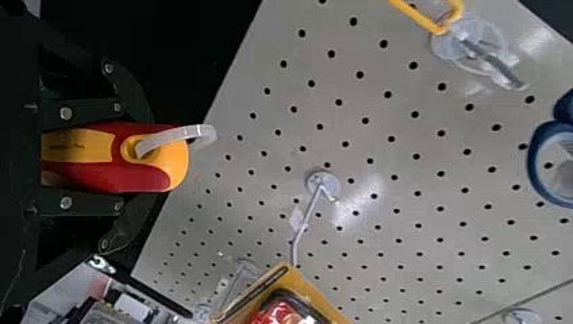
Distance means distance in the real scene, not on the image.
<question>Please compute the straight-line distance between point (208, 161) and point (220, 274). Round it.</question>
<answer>Straight line: 20 cm.</answer>
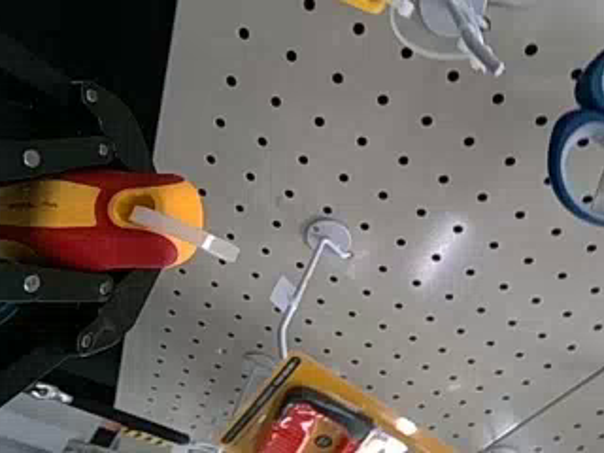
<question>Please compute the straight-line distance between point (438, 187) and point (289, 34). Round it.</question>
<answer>Straight line: 14 cm.</answer>
